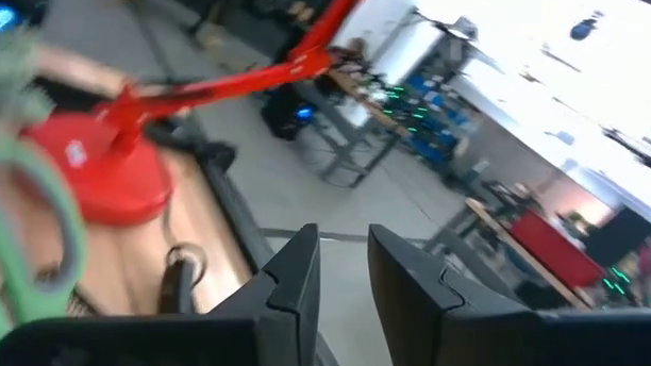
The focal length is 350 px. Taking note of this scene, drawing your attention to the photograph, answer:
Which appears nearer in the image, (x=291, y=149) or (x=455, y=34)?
(x=291, y=149)

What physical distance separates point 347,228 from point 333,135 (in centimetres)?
111.8

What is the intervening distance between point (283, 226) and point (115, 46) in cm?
199.5

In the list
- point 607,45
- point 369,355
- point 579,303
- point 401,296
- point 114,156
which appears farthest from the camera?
point 607,45

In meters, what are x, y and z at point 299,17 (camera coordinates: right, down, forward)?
(-0.307, -1.937, 4.021)

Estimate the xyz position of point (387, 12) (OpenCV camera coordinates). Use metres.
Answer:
(0.790, -2.172, 4.383)

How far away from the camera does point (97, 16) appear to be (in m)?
2.902

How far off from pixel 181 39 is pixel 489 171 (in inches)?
162.39

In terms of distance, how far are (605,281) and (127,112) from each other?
2.989 metres

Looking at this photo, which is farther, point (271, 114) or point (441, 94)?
point (441, 94)

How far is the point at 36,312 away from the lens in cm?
14.1

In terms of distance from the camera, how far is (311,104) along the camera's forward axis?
347.4cm

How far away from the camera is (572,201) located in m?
4.161

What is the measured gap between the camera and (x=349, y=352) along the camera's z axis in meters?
1.774

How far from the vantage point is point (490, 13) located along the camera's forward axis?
13.982ft

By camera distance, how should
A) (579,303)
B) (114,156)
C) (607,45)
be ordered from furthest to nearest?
(607,45) > (579,303) > (114,156)

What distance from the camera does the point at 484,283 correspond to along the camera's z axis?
2597 mm

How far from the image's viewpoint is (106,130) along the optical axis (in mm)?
380

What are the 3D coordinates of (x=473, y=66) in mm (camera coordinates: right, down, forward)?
(1894, -1488, 4426)

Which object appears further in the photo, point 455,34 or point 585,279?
point 455,34

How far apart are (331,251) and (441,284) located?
8.023 feet

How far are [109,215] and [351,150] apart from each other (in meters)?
3.217

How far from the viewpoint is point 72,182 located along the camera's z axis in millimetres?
300
